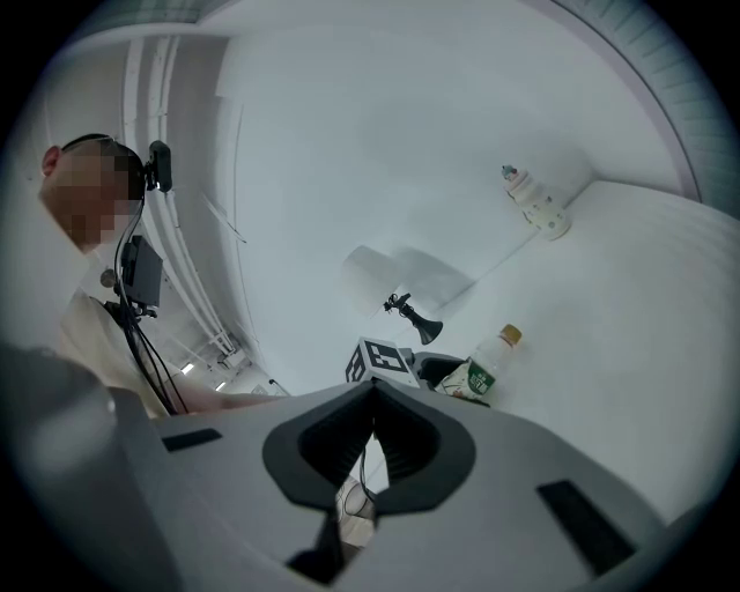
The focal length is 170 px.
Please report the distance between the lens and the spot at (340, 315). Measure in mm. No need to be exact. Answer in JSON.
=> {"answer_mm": 1031}
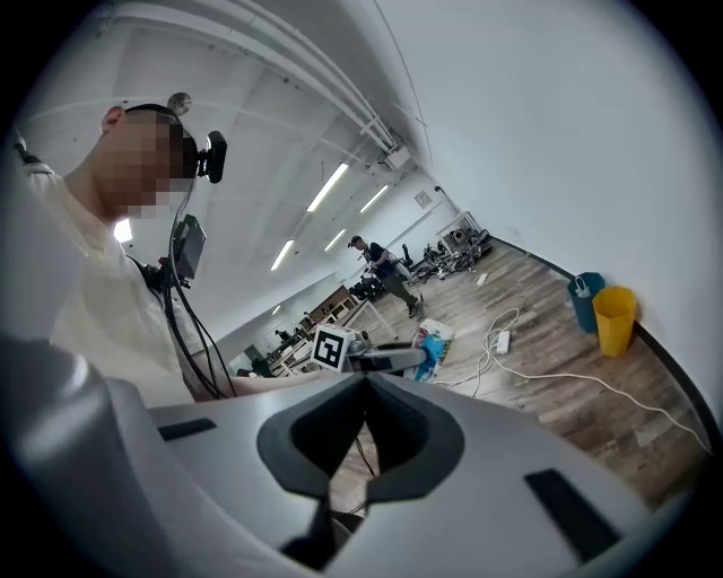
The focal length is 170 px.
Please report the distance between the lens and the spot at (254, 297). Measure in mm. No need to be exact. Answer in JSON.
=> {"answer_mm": 5102}
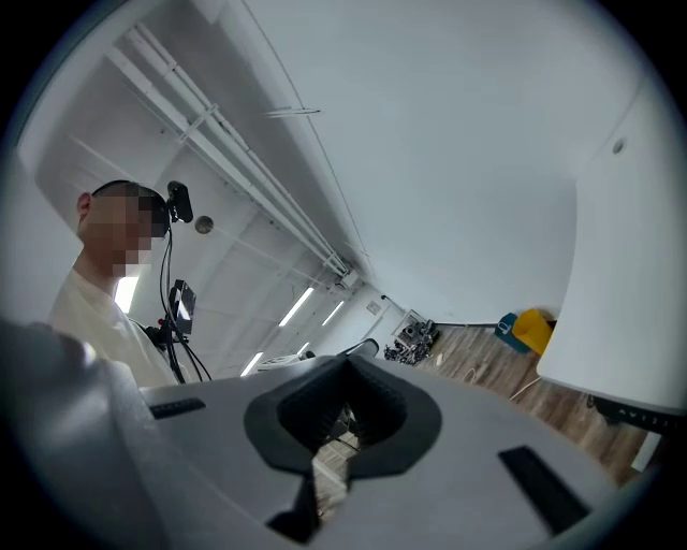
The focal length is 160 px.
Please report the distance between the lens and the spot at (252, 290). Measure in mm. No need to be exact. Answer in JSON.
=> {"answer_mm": 3624}
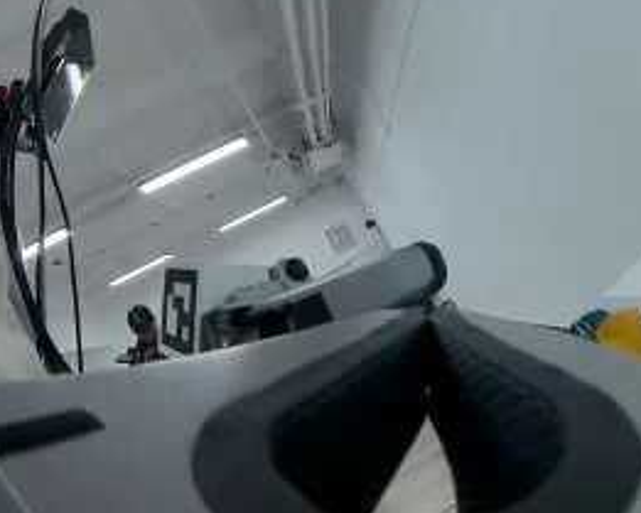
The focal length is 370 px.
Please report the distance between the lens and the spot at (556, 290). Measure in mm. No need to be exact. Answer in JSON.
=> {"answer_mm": 2090}
